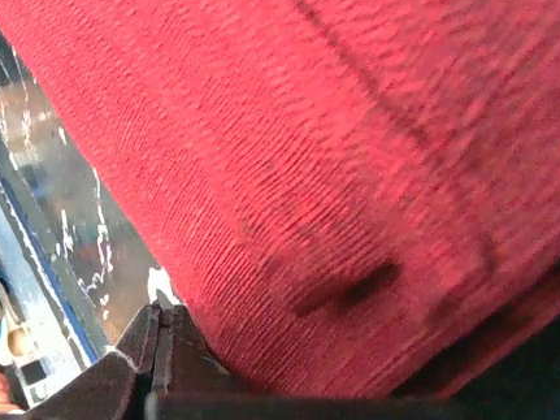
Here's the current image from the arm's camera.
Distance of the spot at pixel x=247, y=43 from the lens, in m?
Its depth is about 0.081 m.
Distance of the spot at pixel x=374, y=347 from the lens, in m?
Its depth is about 0.081 m.
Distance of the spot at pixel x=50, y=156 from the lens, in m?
Its depth is about 0.221 m.
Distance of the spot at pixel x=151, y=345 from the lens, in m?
Its depth is about 0.106 m.
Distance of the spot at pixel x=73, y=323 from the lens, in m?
Its depth is about 0.323 m.
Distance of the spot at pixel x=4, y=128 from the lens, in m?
Its depth is about 0.285 m.
